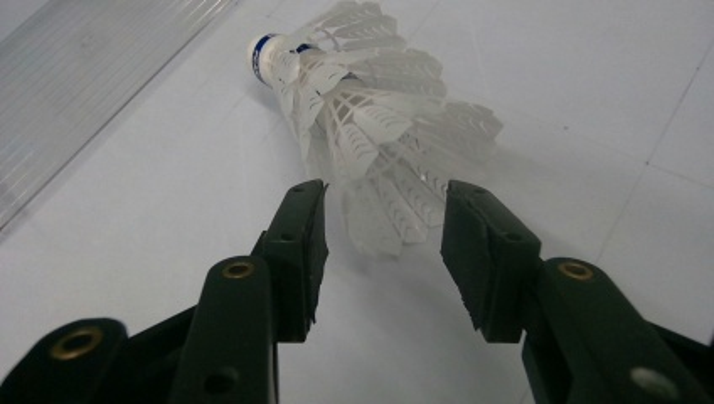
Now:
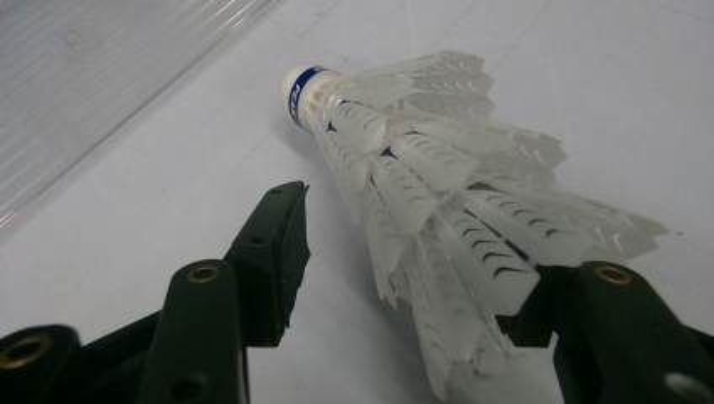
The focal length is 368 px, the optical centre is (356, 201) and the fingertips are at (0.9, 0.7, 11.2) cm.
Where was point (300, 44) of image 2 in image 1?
[268, 22]
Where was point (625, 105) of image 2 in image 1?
[529, 37]
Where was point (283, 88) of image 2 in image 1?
[248, 54]
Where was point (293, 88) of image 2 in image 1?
[254, 53]
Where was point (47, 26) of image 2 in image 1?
[66, 33]
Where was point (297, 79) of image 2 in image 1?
[256, 46]
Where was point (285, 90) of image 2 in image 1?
[249, 55]
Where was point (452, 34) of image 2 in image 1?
out of view
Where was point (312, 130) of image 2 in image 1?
[272, 85]
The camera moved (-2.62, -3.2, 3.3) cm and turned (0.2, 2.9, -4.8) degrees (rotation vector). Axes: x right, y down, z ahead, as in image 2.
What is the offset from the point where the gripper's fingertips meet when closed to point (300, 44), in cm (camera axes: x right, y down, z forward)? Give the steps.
In image 1: (268, 22)
Lens distortion: small
With the camera's turn undone = (268, 22) rotated by (-0.2, -2.9, 4.8) degrees = (264, 14)
Shift in x = 264 - 300 = -36 px
Pixels from centre = 264 - 356 = -92 px
Depth = (focal length · move right - pixels from centre · move ahead) / shift = (368 · (-2.62) - (-92) · 3.3) / (-36) = (-964.16 - (-303.6)) / (-36) = -660.56 / (-36) = 18.3 cm
Right of the camera = (x - centre x) · depth / focal length = (300 - 356) · 18.3 / 368 = -2.8 cm
Down from the camera = (y - centre y) · depth / focal length = (44 - 201) · 18.3 / 368 = -7.8 cm
From the fingertips = (right, down, depth) - fingertips = (-2.8, -7.8, 18.3) - (0.9, 0.7, 11.2) = (-3.7, -8.5, 7.1) cm
If I closed now, would that point be between the fingertips? no
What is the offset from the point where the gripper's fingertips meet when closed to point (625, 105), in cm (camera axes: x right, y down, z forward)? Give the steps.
In image 1: (529, 37)
Lens distortion: small
With the camera's turn undone = (529, 37) rotated by (-0.2, -2.9, 4.8) degrees = (519, 56)
Shift in x = 519 - 625 = -106 px
Pixels from centre = 519 - 356 = 163 px
Depth = (focal length · move right - pixels from centre · move ahead) / shift = (368 · (-2.62) - 163 · 3.3) / (-106) = (-964.16 - 537.9) / (-106) = -1502.06 / (-106) = 14.2 cm
Right of the camera ≈ 10.5 cm
Down from the camera ≈ -3.8 cm
From the fingertips = (right, down, depth) - fingertips = (10.5, -3.8, 14.2) - (0.9, 0.7, 11.2) = (9.6, -4.5, 3.0) cm
If I closed now, would that point be between the fingertips? no
